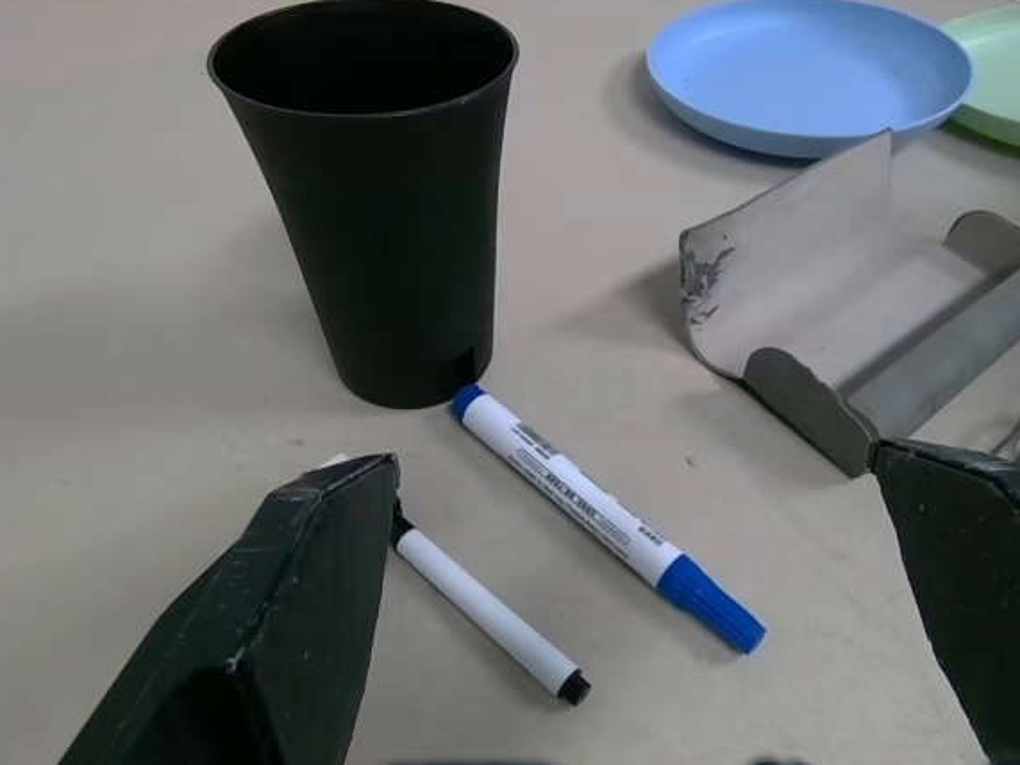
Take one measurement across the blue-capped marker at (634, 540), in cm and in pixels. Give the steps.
True size ~ 12.0 cm
Opposite edges: (459, 391), (756, 644)
Apparent size = sqrt((756 - 459)**2 + (644 - 391)**2) = 390 px
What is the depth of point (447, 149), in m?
0.18
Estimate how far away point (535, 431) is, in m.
0.24
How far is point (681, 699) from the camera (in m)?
0.18
